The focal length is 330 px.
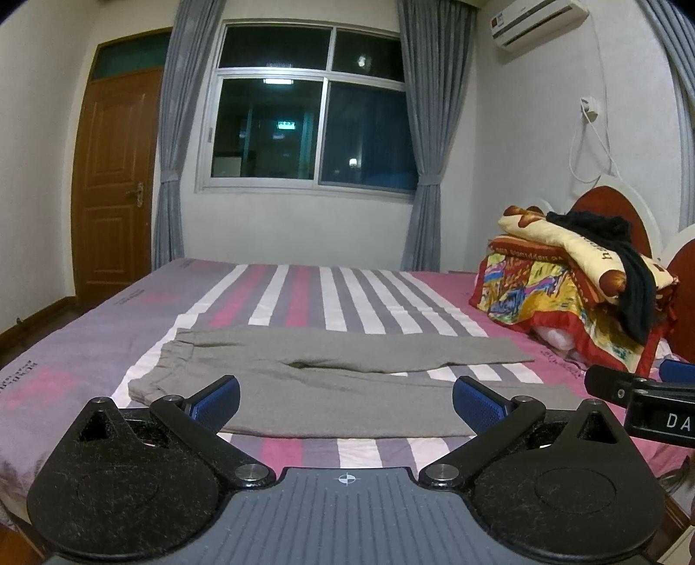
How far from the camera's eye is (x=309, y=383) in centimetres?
57.0

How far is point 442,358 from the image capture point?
736 mm

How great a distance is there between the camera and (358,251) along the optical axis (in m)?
2.41

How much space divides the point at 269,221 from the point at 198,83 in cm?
119.8

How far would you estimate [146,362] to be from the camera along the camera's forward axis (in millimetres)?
574

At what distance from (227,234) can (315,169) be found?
79.1 cm

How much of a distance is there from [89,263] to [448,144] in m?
3.00

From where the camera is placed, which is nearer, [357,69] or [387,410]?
[387,410]

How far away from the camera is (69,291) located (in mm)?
2004

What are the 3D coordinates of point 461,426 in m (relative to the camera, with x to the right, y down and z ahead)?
(0.187, 0.206, 0.486)

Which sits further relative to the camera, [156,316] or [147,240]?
[147,240]

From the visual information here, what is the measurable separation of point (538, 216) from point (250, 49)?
2323 millimetres

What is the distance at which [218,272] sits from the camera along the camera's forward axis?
1.36 m

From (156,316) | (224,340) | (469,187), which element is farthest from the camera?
(469,187)

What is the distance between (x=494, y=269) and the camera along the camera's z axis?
46.95 inches

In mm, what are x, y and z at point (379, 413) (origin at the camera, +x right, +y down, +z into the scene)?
(51, 184, 507)

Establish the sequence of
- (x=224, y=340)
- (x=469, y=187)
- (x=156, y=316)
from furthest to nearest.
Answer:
(x=469, y=187), (x=156, y=316), (x=224, y=340)

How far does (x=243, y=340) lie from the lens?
693 millimetres

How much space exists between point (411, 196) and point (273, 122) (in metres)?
1.19

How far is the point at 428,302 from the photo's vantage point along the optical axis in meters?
1.19

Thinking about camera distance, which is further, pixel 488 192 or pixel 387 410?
pixel 488 192

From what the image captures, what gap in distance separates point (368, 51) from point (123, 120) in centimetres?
198.0

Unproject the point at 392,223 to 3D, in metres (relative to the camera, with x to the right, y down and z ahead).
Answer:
(0.338, -0.592, 2.397)
